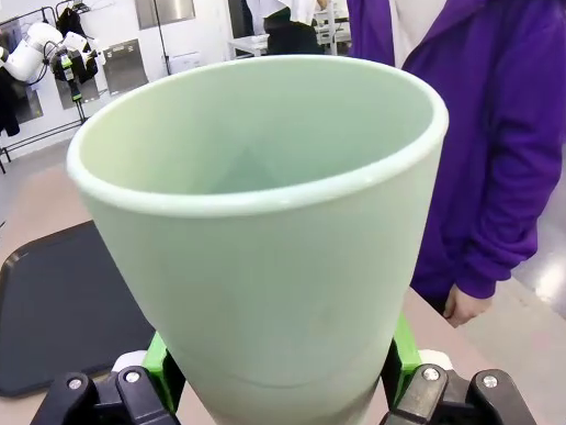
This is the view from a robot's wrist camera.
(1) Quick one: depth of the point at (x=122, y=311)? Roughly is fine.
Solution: ~48 cm.
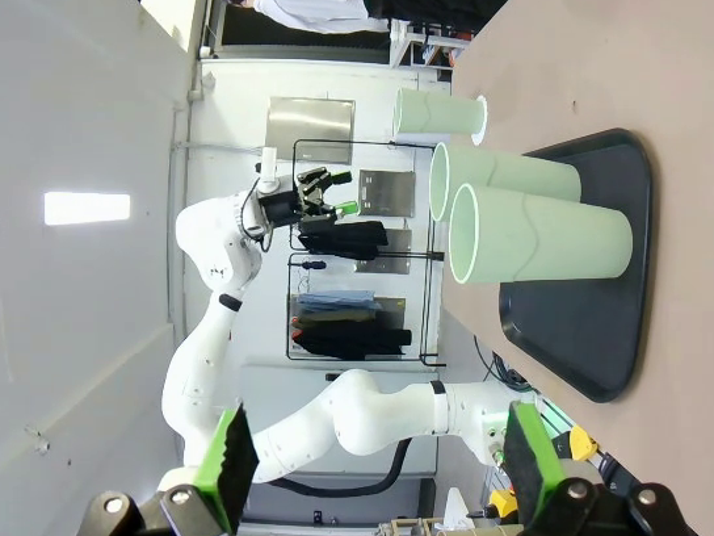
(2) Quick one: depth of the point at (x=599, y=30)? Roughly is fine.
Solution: ~43 cm.
